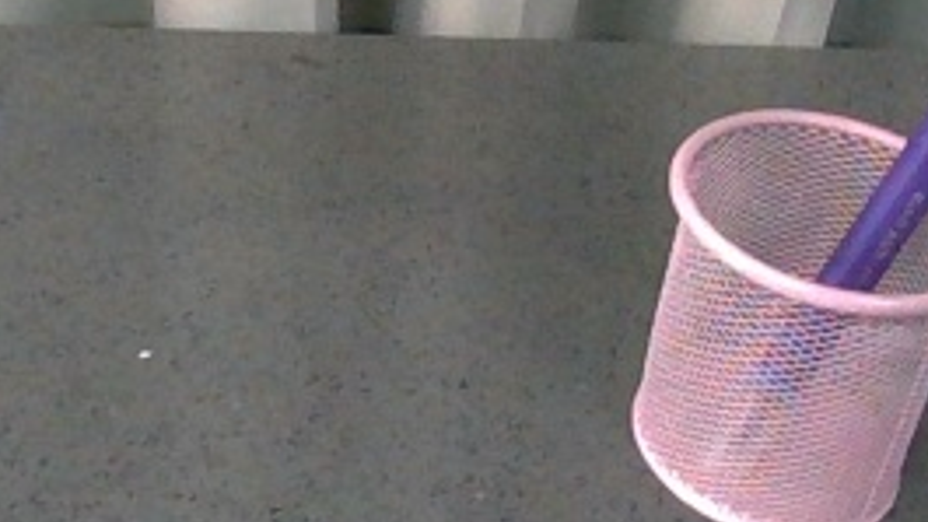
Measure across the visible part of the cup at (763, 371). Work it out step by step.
Actual size ~ 12.5 cm
Endpoints: (699, 509), (878, 128)
Size in the image = sqrt((878 - 699)**2 + (509 - 128)**2) = 421 px
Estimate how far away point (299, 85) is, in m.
0.629
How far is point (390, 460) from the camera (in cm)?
43.1
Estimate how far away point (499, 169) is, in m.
0.574
